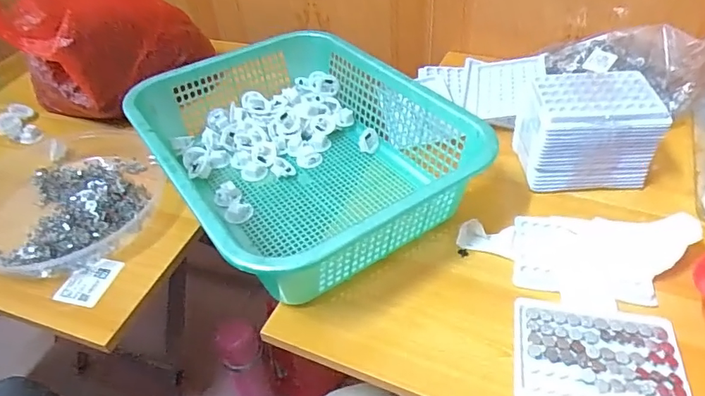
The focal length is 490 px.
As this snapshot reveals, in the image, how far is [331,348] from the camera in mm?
447

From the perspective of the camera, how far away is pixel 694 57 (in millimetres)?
621

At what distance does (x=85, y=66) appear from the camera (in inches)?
25.90

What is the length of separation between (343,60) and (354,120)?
0.279 feet

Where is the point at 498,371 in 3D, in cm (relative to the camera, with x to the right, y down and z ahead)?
(12.4, 14.8, 42.1)

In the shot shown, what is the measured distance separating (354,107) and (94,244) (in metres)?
0.37

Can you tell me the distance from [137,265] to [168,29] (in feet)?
1.29

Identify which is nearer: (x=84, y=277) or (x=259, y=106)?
(x=84, y=277)

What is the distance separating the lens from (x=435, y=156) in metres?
0.59

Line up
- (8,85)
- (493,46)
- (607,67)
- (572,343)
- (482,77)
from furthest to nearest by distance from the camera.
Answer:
(8,85) > (493,46) > (482,77) > (607,67) > (572,343)

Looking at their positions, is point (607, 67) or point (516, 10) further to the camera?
point (516, 10)

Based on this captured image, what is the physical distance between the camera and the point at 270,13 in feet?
3.15

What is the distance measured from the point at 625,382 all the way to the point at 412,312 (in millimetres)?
183

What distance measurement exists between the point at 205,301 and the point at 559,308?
74.3cm

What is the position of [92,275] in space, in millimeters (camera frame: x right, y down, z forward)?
(-285, 85, 542)

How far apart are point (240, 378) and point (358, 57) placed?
0.52m

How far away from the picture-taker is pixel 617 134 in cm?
52.7

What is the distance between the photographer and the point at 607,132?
1.724 feet

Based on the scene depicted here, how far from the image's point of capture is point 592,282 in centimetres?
48.2

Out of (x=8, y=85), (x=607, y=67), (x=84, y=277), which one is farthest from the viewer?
(x=8, y=85)

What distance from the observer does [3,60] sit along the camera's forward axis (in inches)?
37.99

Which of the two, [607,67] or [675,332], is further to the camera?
[607,67]

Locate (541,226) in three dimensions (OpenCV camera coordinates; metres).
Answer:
(0.205, 0.031, 0.536)
